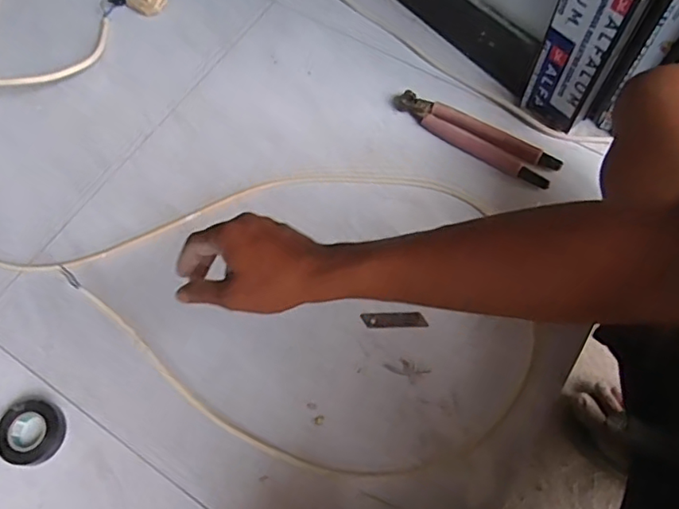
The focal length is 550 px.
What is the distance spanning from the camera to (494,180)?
69.4cm

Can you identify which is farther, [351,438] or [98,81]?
[98,81]

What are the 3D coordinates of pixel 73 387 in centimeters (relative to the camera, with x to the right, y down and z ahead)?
(-29.4, 14.7, 61.3)

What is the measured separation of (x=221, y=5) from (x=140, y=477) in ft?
2.208

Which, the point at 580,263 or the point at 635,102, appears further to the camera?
the point at 635,102

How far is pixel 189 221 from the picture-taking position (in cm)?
67.7

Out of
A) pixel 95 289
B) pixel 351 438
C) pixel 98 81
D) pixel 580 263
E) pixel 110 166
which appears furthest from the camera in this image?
pixel 98 81

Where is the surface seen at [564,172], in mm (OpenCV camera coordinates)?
(278, -101, 686)

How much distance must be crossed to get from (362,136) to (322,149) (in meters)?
0.056

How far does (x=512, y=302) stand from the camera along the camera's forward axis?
0.386 metres

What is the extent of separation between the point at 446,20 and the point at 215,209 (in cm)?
41.7

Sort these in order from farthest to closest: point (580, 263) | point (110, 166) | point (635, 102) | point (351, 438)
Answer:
point (110, 166), point (351, 438), point (635, 102), point (580, 263)

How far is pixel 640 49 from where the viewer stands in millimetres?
608

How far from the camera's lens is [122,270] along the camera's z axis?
656 mm

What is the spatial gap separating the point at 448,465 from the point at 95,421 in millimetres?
378

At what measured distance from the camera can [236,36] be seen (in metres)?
0.819

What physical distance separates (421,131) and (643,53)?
0.859 ft

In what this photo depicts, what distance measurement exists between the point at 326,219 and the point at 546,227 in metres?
0.359

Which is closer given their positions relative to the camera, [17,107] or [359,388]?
[359,388]

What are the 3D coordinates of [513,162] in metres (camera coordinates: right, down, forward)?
(0.218, -0.115, 0.697)

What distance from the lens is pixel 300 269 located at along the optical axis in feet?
1.410

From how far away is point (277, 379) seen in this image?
24.05 inches

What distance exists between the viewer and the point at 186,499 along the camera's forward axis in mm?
565
